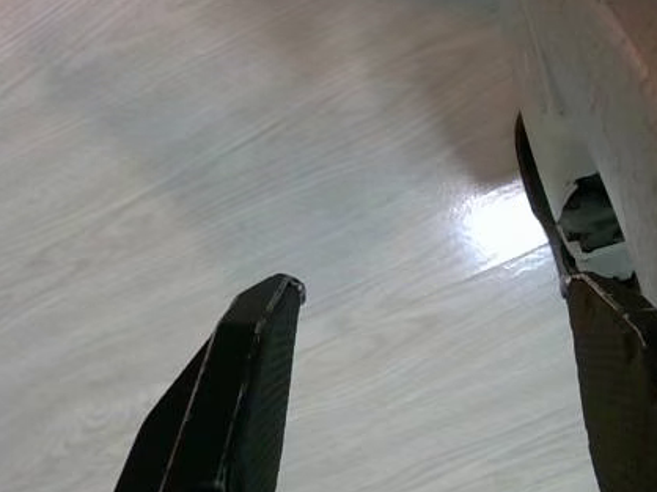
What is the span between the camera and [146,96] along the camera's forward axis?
0.531 meters

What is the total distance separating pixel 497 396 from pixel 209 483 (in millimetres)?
521

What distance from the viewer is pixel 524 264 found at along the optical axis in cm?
51.9

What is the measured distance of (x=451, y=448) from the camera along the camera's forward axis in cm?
57.1

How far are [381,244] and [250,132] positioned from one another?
140mm

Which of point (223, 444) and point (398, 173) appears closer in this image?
point (223, 444)

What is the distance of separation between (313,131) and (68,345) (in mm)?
304

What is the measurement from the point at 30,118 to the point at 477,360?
0.427 m

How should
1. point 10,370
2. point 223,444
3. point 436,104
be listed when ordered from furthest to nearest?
1. point 10,370
2. point 436,104
3. point 223,444

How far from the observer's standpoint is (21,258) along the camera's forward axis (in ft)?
1.960

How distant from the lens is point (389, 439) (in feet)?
1.895

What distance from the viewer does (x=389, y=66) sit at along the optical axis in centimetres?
49.2

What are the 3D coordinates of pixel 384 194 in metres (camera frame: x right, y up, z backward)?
(0.046, 0.042, -0.522)

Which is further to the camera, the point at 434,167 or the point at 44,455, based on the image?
the point at 44,455

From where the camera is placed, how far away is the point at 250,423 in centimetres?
7.8

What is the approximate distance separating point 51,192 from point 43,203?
0.013 metres

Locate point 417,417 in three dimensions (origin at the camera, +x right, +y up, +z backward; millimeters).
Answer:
(79, -152, -568)

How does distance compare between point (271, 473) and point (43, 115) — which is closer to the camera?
point (271, 473)

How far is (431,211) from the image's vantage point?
519 millimetres

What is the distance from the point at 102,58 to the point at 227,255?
0.610 feet

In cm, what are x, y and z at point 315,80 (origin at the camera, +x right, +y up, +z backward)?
(-1.0, 13.0, -50.6)

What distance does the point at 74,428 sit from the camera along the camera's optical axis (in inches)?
24.99

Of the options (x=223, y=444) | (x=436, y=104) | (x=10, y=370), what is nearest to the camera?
(x=223, y=444)
